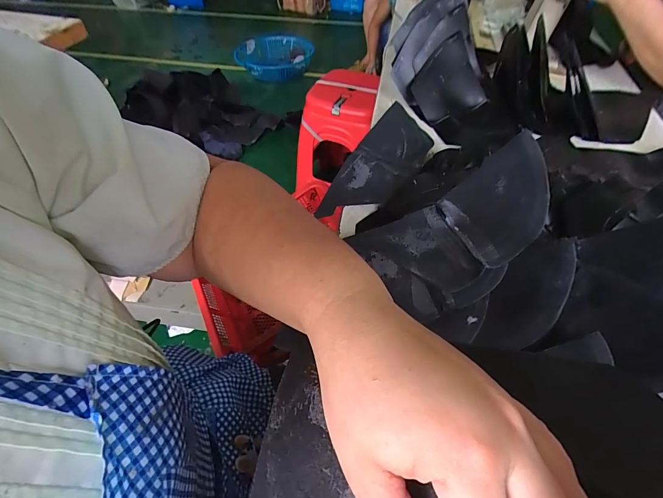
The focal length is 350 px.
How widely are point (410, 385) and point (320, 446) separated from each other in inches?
2.87

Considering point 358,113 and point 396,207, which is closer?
point 396,207

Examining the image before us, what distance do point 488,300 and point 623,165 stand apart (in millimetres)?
409

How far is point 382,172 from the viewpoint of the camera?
0.55m

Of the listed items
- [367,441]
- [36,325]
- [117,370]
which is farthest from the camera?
[117,370]

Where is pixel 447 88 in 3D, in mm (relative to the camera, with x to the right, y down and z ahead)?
(215, -296, 642)

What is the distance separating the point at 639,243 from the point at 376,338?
0.33 m

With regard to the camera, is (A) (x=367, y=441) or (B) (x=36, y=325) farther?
(B) (x=36, y=325)

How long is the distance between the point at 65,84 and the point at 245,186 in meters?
0.12

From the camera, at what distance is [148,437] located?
176 millimetres

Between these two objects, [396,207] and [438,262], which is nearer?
[438,262]

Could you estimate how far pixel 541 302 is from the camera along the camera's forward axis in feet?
1.20

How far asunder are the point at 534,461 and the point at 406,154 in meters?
0.51

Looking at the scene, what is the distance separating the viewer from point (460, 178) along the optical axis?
47.0 cm

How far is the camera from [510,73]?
2.018ft

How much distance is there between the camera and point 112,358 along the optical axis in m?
0.18

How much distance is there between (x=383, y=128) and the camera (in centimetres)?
60.9

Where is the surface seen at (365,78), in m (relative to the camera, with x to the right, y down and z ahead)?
(0.134, -0.677, 1.377)

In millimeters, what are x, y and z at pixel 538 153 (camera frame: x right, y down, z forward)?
(239, -110, 401)

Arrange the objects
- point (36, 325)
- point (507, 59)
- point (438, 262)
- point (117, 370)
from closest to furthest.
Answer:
point (36, 325) → point (117, 370) → point (438, 262) → point (507, 59)

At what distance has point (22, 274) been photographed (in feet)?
0.51

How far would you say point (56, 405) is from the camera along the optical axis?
0.14m

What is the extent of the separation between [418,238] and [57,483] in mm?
399
